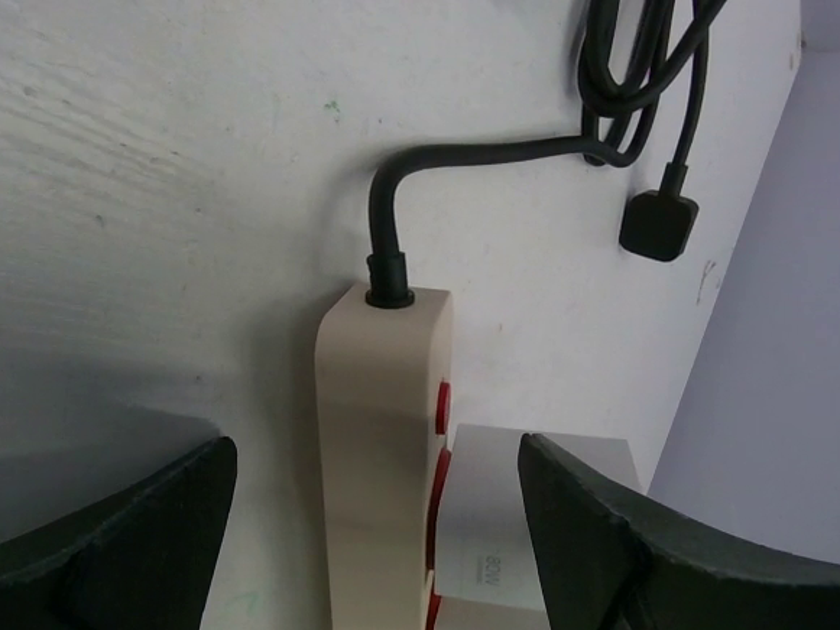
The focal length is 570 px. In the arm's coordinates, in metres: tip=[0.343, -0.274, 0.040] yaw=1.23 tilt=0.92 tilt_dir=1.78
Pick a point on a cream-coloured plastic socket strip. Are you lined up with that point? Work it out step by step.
Cream-coloured plastic socket strip: pixel (380, 360)
Spot straight below the gripper: (377, 444)
Offset right in the image ≈ -0.003 m
Offset up in the image ≈ 0.027 m
Image right, in the arm's axes = (cos(yaw), sin(yaw)) = (cos(1.23), sin(1.23)) = (0.334, 0.942)
Image up, in the arm's axes = (-sin(yaw), cos(yaw)) = (-0.942, 0.334)
Move = offset right × image right + offset up × image up = -0.003 × (0.334, 0.942) + 0.027 × (-0.942, 0.334) = (-0.026, 0.006) m
Goal = tip + move = (0.343, -0.274) + (-0.026, 0.006) = (0.317, -0.268) m
Distance to move = √((-0.026)² + 0.006²) = 0.027 m
Lined up (within 0.02 m)? 0.027 ≥ 0.02, so no
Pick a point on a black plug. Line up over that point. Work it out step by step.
Black plug: pixel (661, 217)
Spot straight below the gripper: (377, 444)
Offset right in the image ≈ 0.243 m
Offset up in the image ≈ 0.027 m
Image right, in the arm's axes = (cos(yaw), sin(yaw)) = (cos(1.23), sin(1.23)) = (0.334, 0.942)
Image up, in the arm's axes = (-sin(yaw), cos(yaw)) = (-0.942, 0.334)
Move = offset right × image right + offset up × image up = 0.243 × (0.334, 0.942) + 0.027 × (-0.942, 0.334) = (0.056, 0.238) m
Goal = tip + move = (0.343, -0.274) + (0.056, 0.238) = (0.399, -0.036) m
Distance to move = √(0.056² + 0.238²) = 0.244 m
Lined up before moving (within 0.02 m)? 0.244 ≥ 0.02, so no
